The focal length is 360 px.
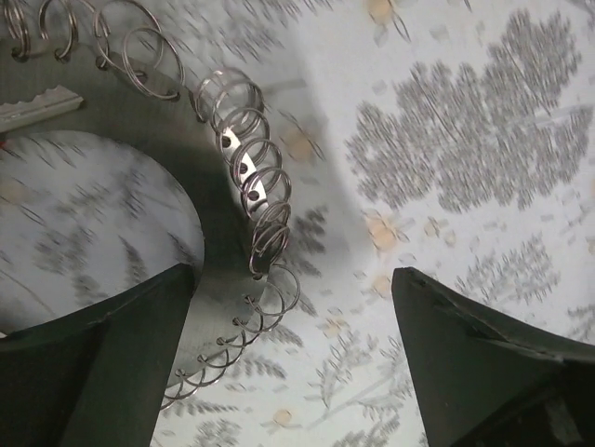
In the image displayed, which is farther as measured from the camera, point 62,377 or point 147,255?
point 147,255

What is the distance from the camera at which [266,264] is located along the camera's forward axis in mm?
155

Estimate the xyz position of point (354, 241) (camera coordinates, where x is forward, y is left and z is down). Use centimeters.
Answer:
(16.6, -2.5, 0.6)

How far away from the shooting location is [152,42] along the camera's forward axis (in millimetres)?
121

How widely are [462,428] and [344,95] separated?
118mm

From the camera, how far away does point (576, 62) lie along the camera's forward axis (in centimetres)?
16.6

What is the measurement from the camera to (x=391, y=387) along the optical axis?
8.03 inches

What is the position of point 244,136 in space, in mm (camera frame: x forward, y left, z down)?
(138, 21, -35)

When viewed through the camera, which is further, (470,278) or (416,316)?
(470,278)

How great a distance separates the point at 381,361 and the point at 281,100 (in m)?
0.143

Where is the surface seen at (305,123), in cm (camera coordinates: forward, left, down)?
(14.3, -0.2, -4.1)

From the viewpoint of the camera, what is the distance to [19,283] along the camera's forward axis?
135mm

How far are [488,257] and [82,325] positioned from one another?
0.185 meters

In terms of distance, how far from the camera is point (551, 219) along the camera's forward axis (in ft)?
0.635

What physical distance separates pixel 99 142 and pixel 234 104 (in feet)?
0.162

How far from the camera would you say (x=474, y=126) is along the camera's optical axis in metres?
0.163

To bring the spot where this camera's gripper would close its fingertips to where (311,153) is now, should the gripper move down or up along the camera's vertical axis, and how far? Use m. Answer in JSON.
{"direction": "up", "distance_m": 0.049}

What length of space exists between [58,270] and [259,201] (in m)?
0.081

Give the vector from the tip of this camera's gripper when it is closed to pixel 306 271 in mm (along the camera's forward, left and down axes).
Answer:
(16, -7, 1)

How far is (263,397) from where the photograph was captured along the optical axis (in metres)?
0.182

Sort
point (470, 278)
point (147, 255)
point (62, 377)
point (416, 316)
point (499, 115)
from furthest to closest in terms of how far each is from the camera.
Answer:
1. point (470, 278)
2. point (499, 115)
3. point (147, 255)
4. point (416, 316)
5. point (62, 377)

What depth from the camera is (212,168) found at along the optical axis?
0.451 ft

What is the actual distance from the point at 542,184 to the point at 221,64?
0.167 meters

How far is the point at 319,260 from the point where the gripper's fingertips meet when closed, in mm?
21

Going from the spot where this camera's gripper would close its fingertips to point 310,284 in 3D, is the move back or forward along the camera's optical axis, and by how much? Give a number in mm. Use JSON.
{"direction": "forward", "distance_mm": 18}

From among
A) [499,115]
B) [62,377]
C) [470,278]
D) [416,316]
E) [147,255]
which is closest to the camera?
[62,377]
